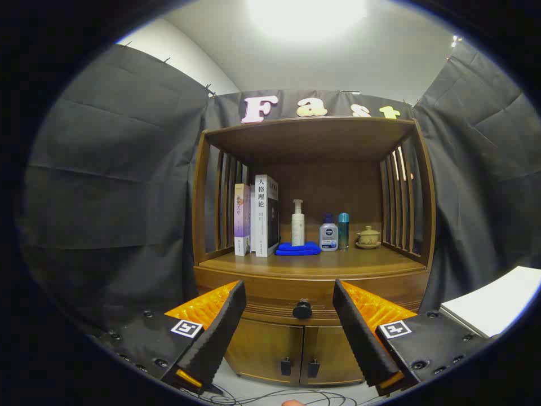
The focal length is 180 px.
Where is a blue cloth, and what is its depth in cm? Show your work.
Pixel: (286, 250)
Edge pixels: (276, 250), (319, 247)
Size in pixels = √((319 - 276)² + (250 - 247)²) = 43 px
Real size ≈ 12.6 cm
Distance from the camera = focal length · real size / size in pixels = 180 · 12.6 / 43 = 52.7 cm
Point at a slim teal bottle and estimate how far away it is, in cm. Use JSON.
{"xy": [344, 219], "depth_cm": 57.7}
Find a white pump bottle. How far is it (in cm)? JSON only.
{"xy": [298, 217], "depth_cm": 59.7}
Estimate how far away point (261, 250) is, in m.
0.498
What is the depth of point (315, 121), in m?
0.381
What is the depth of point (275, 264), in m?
0.432
